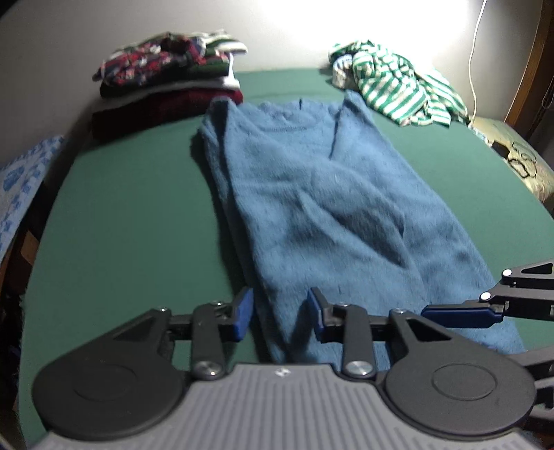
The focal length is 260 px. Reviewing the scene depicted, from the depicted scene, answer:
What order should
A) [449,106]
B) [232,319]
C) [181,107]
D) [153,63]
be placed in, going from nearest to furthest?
[232,319]
[153,63]
[181,107]
[449,106]

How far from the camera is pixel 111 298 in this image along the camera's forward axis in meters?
0.185

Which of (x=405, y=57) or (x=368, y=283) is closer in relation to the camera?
(x=368, y=283)

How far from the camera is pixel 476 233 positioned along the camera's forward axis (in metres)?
0.248

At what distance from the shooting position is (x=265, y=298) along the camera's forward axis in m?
0.176

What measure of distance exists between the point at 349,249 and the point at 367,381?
0.144m

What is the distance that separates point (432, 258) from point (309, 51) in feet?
1.971

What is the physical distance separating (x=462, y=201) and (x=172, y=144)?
0.405 metres

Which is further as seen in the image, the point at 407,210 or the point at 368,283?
the point at 407,210

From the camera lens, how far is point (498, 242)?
241 mm

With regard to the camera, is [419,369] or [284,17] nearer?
[419,369]

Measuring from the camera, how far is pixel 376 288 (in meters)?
0.173

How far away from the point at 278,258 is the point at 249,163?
11.8 centimetres

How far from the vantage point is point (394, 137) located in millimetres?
366

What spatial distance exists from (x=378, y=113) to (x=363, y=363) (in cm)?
46.8

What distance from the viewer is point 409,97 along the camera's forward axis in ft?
1.323

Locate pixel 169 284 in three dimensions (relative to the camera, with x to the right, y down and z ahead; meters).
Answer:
(-0.097, 0.045, 0.199)

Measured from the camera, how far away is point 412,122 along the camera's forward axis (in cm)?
40.7

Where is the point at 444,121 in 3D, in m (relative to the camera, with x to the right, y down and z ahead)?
(0.324, -0.223, 0.420)

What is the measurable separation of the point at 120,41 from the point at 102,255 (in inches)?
20.04

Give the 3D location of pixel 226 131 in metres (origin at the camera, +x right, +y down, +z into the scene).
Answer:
(-0.067, -0.113, 0.276)

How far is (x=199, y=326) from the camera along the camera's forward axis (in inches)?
3.24

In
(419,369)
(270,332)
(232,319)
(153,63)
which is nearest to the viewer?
(419,369)
